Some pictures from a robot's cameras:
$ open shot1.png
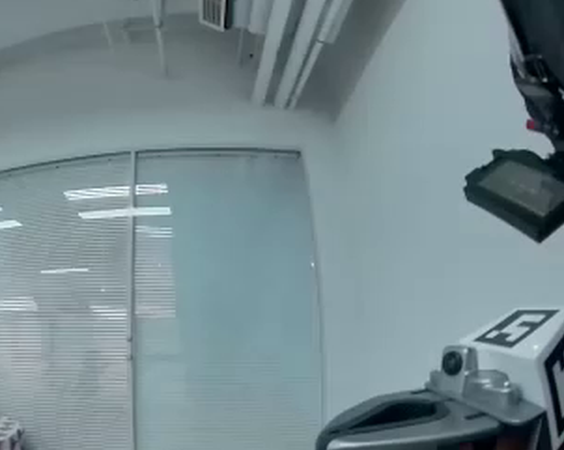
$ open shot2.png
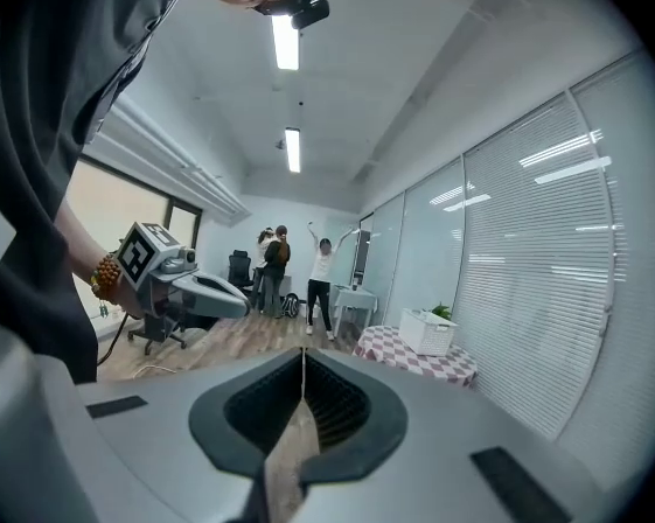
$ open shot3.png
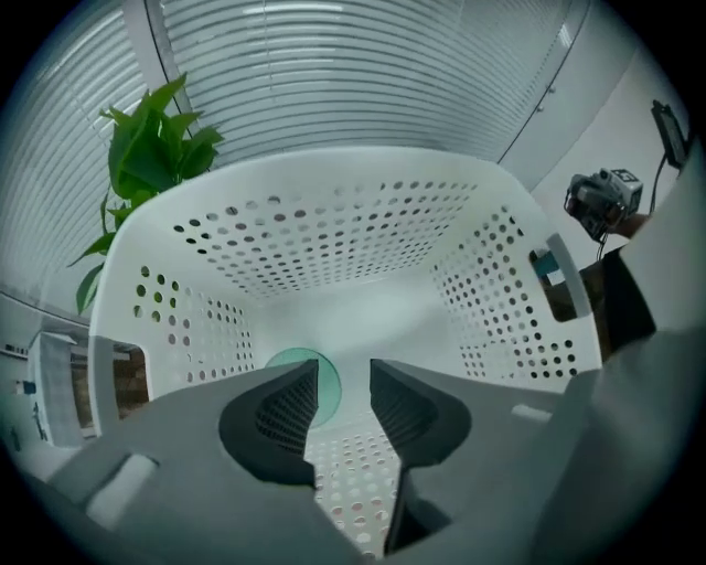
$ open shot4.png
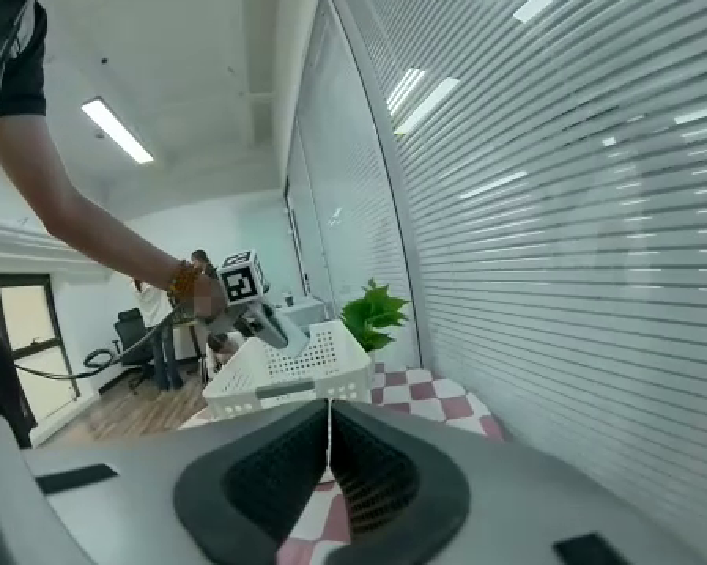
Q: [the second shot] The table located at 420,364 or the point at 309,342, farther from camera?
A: I'd go with the point at 309,342.
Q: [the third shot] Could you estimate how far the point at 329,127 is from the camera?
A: Somewhere near 1.0 ft.
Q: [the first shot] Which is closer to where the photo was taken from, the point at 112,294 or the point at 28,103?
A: The point at 112,294, I think.
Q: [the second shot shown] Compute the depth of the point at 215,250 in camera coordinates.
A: I'd say 11.6 ft.
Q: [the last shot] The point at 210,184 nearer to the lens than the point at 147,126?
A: no
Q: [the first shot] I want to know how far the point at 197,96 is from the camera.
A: About 6.8 ft from the camera.
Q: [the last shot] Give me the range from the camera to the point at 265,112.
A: The camera is 9.9 ft from the point at 265,112.
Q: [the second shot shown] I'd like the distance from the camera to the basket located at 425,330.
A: It's 3.1 ft away.
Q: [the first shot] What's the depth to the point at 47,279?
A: Looks like 4.3 ft.
